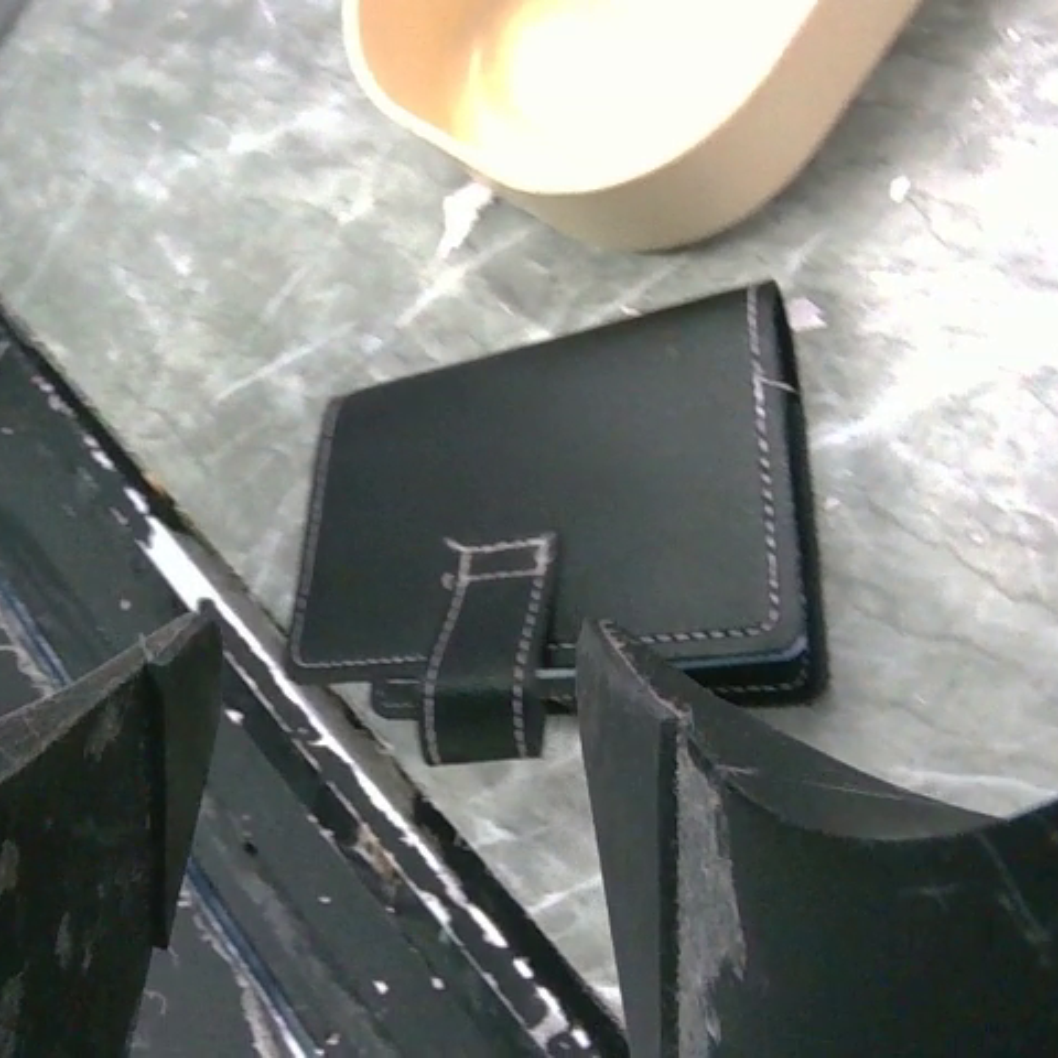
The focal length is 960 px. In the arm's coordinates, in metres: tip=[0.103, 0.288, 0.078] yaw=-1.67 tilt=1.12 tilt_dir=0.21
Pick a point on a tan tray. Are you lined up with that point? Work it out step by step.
Tan tray: at (633, 111)
Where the gripper would land if it went straight down: (484, 649)
Offset right in the image ≈ 0.018 m
Offset up in the image ≈ 0.120 m
Image right, in the arm's axes = (cos(yaw), sin(yaw)) = (cos(-1.67), sin(-1.67)) = (-0.099, -0.995)
Image up, in the arm's axes = (-sin(yaw), cos(yaw)) = (0.995, -0.099)
Move = offset right × image right + offset up × image up = 0.018 × (-0.099, -0.995) + 0.120 × (0.995, -0.099) = (0.118, -0.030) m
Goal = tip + move = (0.103, 0.288) + (0.118, -0.030) = (0.221, 0.258) m
Distance to move = √(0.118² + (-0.030)²) = 0.122 m
Lined up (within 0.02 m)? 0.122 ≥ 0.02, so no
